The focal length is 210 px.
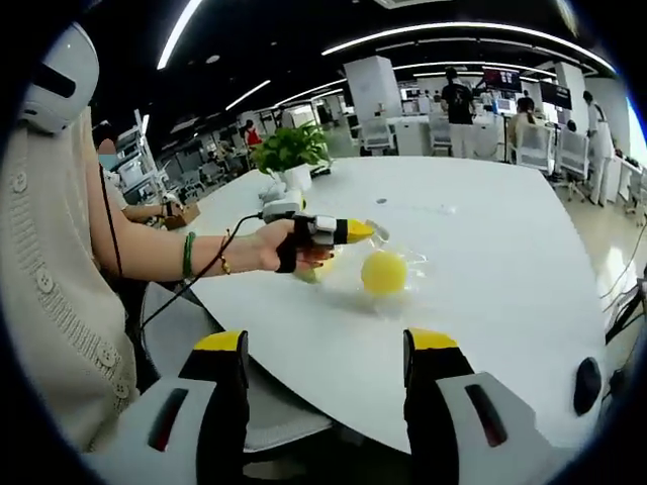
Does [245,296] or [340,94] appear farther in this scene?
[340,94]

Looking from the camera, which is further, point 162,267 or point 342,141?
point 342,141

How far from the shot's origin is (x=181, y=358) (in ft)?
0.843

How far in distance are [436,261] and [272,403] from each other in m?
0.419

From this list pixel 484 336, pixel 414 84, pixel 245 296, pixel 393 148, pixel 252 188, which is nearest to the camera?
pixel 484 336

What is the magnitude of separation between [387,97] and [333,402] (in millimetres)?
6058

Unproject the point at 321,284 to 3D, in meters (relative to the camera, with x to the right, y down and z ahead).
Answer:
(-0.007, 0.098, 0.456)

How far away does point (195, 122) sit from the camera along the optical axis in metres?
4.639

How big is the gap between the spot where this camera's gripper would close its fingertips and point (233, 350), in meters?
0.070

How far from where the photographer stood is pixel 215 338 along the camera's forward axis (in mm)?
89

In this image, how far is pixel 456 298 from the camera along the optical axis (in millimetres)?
324

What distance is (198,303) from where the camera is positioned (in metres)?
0.527

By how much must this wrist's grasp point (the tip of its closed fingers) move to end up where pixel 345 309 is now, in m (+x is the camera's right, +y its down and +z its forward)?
(0.026, 0.077, 0.257)

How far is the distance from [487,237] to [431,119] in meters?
3.082

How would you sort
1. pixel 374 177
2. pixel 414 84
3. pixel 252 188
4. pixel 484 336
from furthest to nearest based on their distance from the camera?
1. pixel 414 84
2. pixel 252 188
3. pixel 374 177
4. pixel 484 336

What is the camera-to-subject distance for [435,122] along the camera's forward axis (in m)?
2.559

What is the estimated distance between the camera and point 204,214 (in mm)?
1226

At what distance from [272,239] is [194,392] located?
274 millimetres

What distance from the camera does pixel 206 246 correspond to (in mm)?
293

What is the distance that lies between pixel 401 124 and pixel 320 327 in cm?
331.1

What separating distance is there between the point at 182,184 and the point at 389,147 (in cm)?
535.5

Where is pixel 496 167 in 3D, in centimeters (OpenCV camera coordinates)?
(81.3, -34.2, 72.5)

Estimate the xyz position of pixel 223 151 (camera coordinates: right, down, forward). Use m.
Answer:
(-2.952, -2.578, 5.344)

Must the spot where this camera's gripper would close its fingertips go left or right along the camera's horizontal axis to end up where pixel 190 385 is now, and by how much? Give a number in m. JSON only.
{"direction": "left", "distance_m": 0.060}

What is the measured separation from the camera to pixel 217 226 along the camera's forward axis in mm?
953

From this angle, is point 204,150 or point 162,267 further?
point 204,150

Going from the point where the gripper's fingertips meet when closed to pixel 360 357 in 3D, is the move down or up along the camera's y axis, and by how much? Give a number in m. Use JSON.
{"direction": "down", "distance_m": 0.129}
